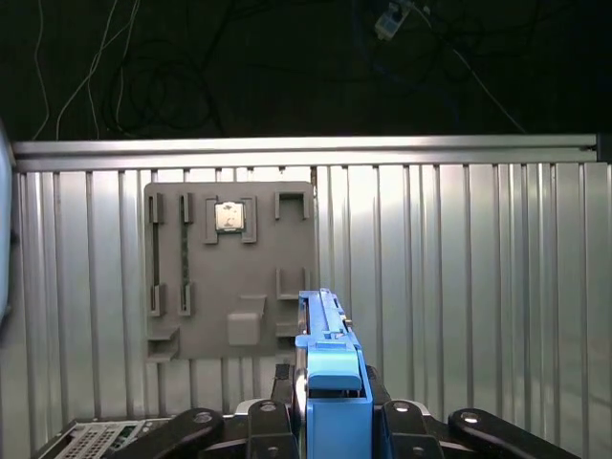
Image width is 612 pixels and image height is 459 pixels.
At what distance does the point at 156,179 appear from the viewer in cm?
47.3

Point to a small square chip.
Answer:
[228,216]

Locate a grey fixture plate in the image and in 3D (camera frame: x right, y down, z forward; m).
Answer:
(230, 288), at (-0.093, 0.067, 0.469)

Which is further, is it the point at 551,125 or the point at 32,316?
the point at 551,125

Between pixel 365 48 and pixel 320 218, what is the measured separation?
41.77 inches

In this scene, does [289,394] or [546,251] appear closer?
[289,394]

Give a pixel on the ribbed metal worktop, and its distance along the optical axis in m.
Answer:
[459, 288], 0.493 m

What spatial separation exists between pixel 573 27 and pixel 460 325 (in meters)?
1.447

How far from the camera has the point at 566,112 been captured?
136.9cm

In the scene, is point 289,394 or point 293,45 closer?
point 289,394

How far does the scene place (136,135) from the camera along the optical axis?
4.197 ft

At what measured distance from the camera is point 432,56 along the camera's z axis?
1.330m

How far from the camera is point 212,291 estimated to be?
468mm

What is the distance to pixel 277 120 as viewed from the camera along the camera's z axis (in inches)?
51.21

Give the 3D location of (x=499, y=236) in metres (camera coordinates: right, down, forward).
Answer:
(0.255, 0.003, 0.495)

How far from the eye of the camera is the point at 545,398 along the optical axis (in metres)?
0.501

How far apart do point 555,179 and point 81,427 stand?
67.6cm

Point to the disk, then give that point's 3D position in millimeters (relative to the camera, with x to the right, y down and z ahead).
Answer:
(330,345), at (9, 41, 139)

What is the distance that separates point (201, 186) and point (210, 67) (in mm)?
989

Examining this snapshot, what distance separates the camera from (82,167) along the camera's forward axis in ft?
1.521

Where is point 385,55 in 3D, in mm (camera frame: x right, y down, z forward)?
(280, -627, 1319)
